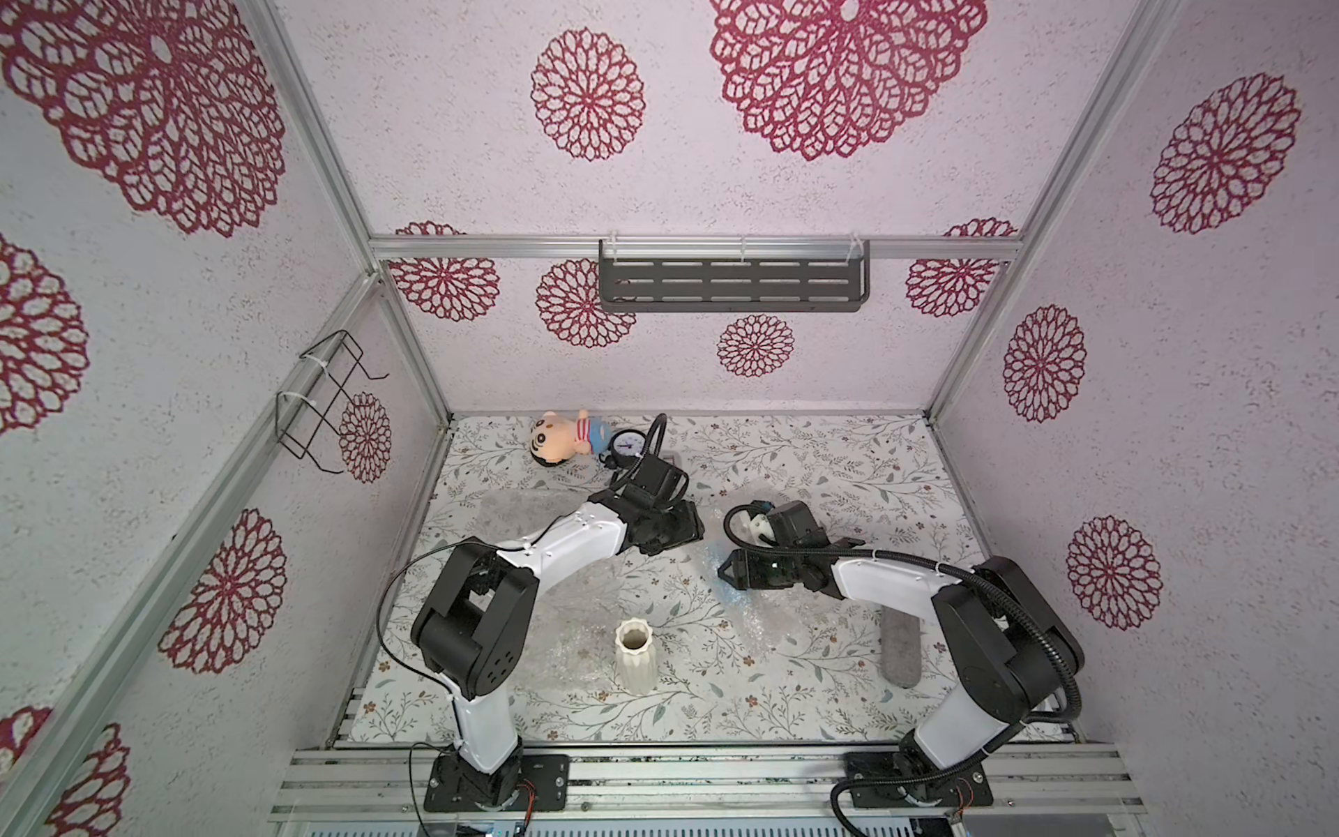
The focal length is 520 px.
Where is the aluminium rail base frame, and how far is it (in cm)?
(316, 782), 76.8 cm
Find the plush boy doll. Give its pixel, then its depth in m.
(553, 439), 1.089 m
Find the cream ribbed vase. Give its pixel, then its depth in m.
(637, 667), 0.732 m
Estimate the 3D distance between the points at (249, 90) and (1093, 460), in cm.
134.0
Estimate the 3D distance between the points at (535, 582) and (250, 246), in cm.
62.7
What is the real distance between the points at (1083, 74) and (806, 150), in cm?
40.1
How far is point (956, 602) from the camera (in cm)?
48.1
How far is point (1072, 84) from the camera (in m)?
0.77
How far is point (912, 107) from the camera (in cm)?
79.6
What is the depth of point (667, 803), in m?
0.75
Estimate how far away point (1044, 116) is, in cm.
80.6
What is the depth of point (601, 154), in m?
0.84
